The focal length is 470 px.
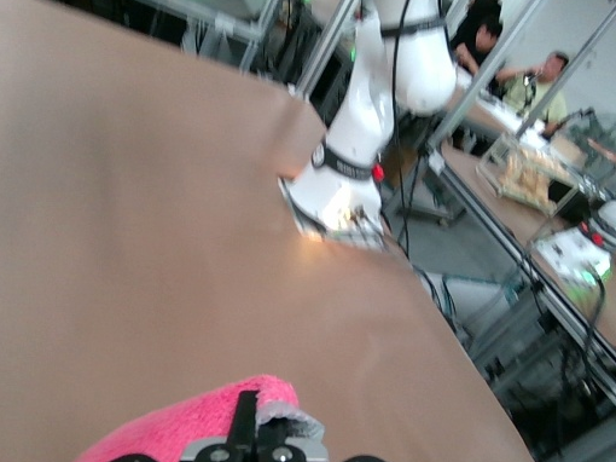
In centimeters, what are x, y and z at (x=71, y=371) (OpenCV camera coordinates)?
(-25.6, 15.2, 49.2)

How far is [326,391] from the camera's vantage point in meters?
0.648

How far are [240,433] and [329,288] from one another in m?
0.714

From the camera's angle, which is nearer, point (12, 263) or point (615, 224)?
point (12, 263)

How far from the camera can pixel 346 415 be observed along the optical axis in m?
0.629

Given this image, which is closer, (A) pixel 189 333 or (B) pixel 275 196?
(A) pixel 189 333

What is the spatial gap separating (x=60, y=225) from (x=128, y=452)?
56.7cm

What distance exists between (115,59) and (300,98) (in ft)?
2.130

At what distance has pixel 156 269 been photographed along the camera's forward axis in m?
0.672

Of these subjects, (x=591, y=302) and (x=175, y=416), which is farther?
(x=591, y=302)

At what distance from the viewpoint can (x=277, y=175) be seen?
1.085 meters

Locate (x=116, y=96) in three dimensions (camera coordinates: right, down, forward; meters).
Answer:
(-0.422, -0.297, 1.019)

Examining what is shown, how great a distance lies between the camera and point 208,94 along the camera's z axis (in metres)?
1.267

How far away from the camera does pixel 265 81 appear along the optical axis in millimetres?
1586

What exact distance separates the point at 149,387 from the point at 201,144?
626 millimetres

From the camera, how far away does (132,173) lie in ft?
2.704

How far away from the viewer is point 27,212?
2.083 feet
